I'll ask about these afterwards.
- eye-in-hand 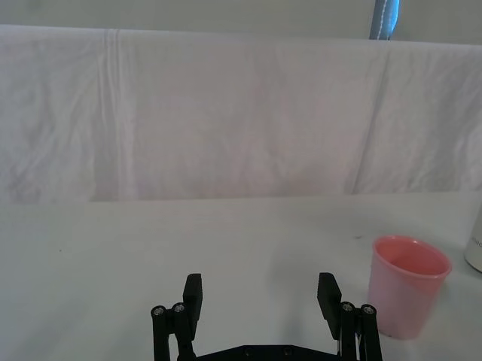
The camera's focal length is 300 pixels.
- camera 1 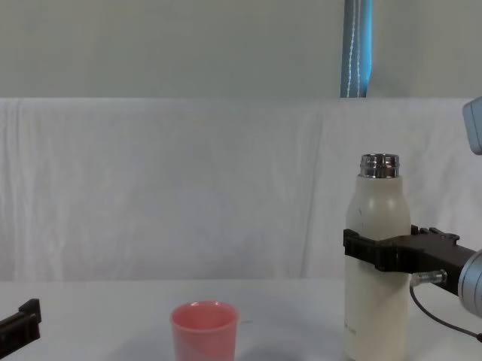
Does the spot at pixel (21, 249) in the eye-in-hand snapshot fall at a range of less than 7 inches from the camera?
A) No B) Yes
A
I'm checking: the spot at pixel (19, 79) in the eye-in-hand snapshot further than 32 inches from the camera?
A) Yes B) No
B
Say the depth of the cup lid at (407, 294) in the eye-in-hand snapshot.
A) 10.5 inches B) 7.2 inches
A
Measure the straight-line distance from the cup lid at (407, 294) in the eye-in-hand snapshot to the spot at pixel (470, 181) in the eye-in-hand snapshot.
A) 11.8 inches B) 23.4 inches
B
